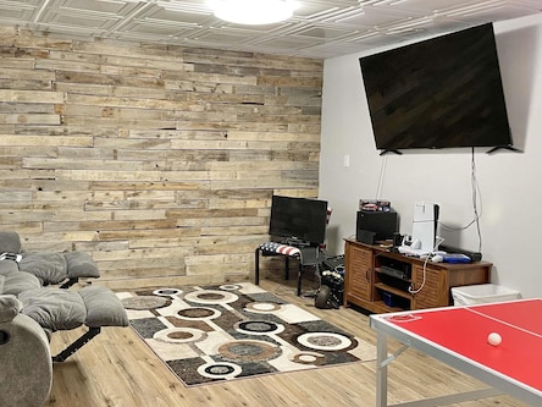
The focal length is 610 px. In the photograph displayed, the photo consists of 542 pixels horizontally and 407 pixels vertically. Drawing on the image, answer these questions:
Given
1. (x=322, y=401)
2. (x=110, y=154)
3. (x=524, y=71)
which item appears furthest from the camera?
(x=110, y=154)

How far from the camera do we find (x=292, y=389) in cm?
369

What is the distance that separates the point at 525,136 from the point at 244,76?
2895 mm

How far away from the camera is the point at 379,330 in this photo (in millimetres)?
2527

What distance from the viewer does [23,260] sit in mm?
4723

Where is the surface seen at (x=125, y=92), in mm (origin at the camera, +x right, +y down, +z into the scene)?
(-1400, -1066, 5726)

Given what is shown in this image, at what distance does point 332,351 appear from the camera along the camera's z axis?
4.39 m

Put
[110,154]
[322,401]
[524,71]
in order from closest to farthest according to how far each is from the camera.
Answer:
1. [322,401]
2. [524,71]
3. [110,154]

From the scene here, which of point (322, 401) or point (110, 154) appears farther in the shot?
point (110, 154)

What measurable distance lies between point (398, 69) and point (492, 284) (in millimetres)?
1908

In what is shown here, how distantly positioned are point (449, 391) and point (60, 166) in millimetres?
3807

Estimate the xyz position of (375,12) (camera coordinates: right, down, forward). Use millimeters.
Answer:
(744, -1363, 4381)

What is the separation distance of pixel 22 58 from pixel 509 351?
4690mm

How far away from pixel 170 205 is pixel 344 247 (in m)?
1.77

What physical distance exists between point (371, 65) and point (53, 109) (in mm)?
2923

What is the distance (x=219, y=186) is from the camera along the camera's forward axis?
20.6ft

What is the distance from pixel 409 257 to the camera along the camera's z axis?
491 centimetres

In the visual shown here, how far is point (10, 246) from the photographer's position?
496 centimetres

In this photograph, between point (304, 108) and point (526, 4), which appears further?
point (304, 108)

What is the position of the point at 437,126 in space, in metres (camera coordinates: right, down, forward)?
(1.35, -0.63, 5.02)

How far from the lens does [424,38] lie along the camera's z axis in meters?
5.27

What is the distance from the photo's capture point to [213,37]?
5.45m

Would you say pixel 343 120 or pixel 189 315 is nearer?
pixel 189 315
